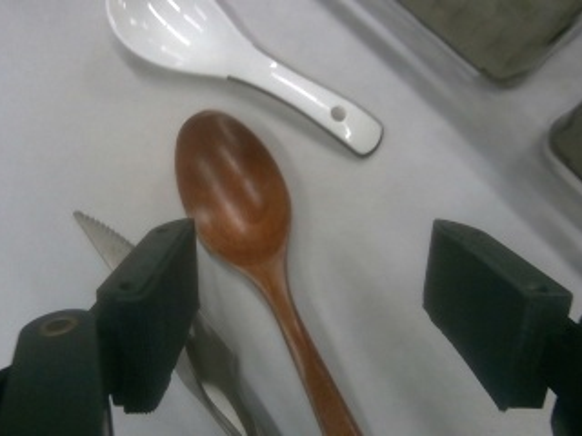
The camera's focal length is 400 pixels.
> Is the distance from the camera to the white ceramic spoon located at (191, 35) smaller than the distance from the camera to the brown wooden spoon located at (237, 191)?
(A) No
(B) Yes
(A)
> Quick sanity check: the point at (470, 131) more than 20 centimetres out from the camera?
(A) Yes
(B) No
(B)
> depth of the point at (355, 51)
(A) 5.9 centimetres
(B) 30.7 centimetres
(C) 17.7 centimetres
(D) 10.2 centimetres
(C)
